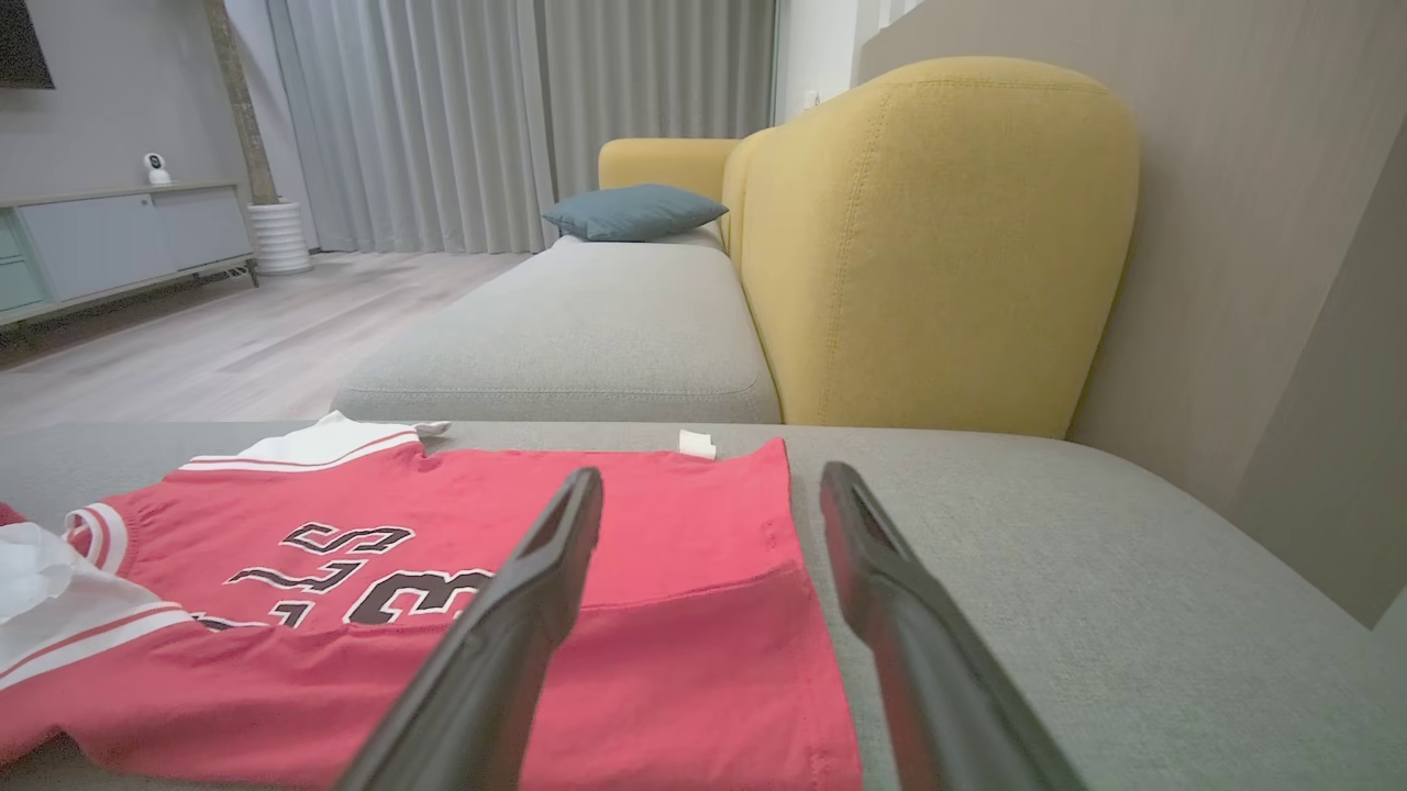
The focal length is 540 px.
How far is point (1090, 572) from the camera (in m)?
0.296
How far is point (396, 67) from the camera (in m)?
3.166
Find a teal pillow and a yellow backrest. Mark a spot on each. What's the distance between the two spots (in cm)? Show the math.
Teal pillow: at (642, 212), depth ~ 164.6 cm
Yellow backrest: at (940, 190), depth ~ 48.2 cm
Offset in the image plane ~ 61.5 cm
Depth offset = 164.6 - 48.2 = 116.4 cm
Straight-line distance = sqrt(offset in the image plane**2 + depth offset**2) = sqrt(61.5**2 + 116.4**2) = 131.6 cm
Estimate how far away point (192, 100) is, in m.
2.583
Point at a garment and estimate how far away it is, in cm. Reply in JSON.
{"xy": [320, 542], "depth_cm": 29.4}
